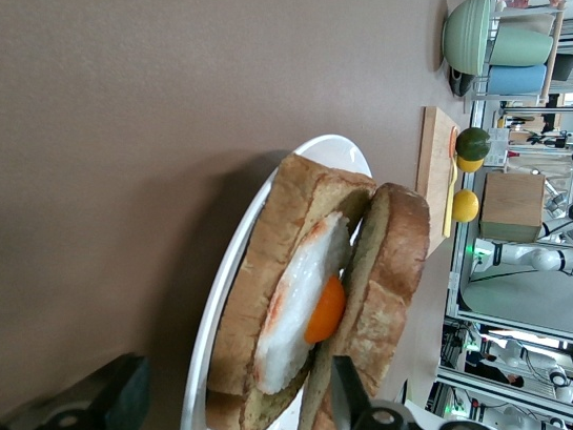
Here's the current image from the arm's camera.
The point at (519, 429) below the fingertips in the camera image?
Yes.
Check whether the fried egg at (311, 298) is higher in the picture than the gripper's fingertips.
Yes.
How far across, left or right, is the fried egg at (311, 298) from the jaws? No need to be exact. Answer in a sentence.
The horizontal offset in the image from the tool tip to the fried egg at (311, 298) is 3 centimeters to the right.
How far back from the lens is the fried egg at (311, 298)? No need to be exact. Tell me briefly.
The depth of the fried egg at (311, 298) is 18 centimeters.
